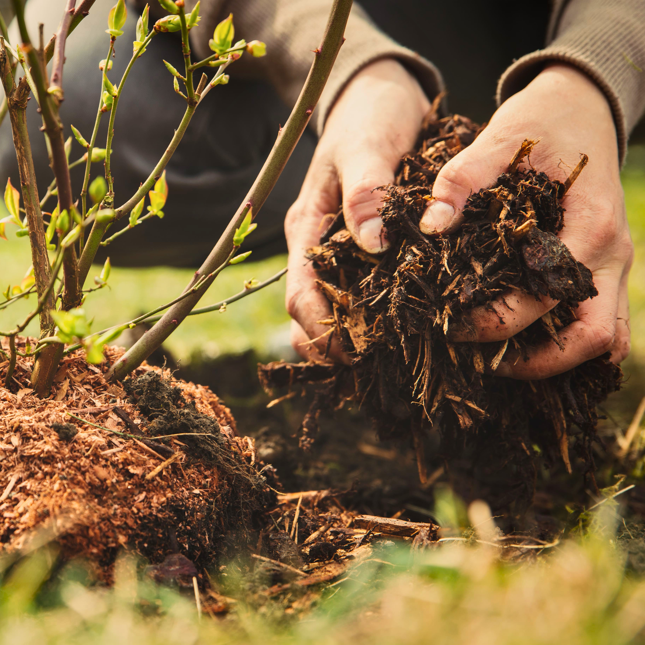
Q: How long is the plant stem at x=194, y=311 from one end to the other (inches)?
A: roughly 4.3 inches
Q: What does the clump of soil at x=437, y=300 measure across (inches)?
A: roughly 7.0 inches
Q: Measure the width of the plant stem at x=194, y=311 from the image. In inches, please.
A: roughly 0.1 inches
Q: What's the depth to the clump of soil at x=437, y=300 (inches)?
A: roughly 12.5 inches
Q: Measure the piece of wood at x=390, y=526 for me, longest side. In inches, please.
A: roughly 1.5 inches
